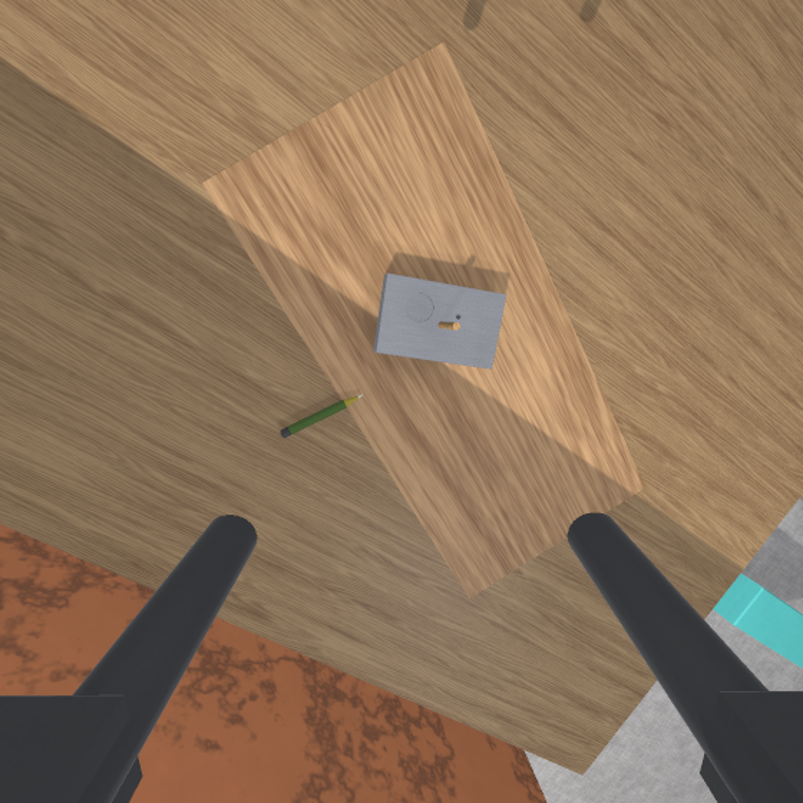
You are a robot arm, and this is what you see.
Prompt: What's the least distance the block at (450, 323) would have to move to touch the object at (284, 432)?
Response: about 0.049 m

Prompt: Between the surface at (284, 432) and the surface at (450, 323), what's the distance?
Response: about 0.209 m

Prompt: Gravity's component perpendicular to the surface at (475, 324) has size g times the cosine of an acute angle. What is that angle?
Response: about 0 deg

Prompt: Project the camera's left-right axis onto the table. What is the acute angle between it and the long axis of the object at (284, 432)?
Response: about 25 deg

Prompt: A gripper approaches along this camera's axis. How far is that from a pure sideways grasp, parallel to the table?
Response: about 75 deg

